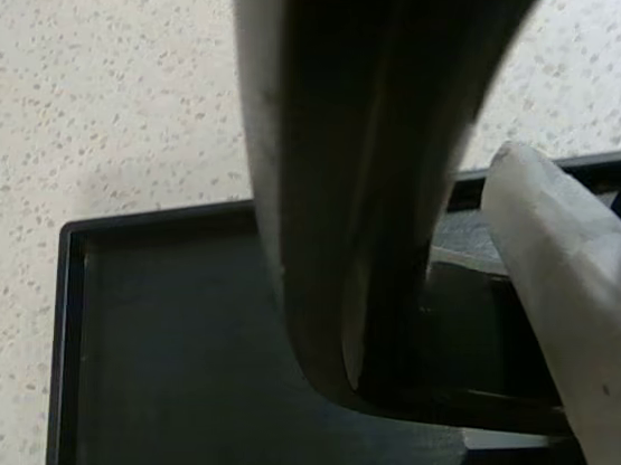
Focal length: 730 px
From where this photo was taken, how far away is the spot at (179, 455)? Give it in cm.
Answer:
24.5 cm
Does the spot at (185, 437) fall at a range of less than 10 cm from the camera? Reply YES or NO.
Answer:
NO
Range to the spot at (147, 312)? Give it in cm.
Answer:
26.7 cm
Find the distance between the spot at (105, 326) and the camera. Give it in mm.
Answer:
265 mm
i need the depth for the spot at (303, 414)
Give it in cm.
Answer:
24.9 cm
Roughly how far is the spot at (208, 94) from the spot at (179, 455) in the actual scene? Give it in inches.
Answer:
6.1 in
